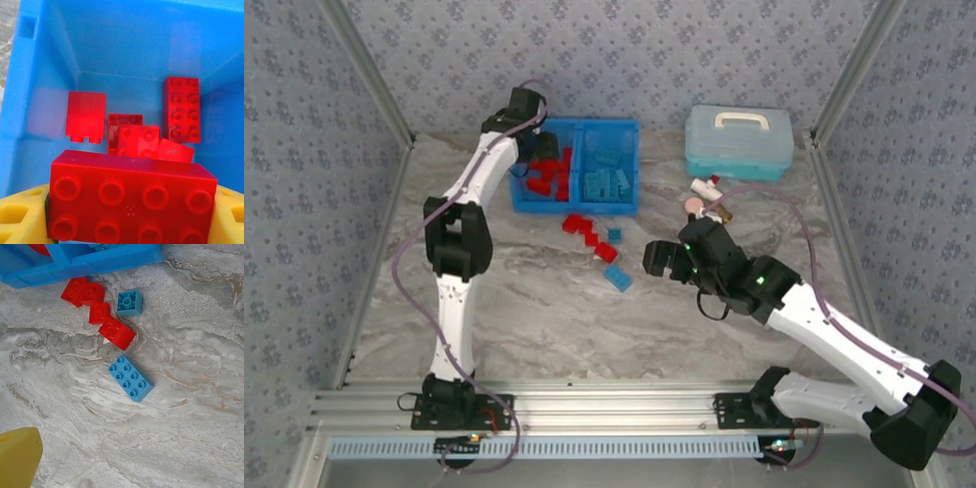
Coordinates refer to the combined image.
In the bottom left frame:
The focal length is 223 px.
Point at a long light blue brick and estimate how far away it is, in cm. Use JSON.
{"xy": [130, 378], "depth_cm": 29.7}
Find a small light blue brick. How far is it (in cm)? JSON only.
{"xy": [129, 302], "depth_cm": 32.4}
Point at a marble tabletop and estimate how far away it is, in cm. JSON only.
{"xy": [221, 385], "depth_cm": 27.2}
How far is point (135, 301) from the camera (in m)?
0.321
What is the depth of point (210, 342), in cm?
28.9
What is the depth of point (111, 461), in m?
0.304
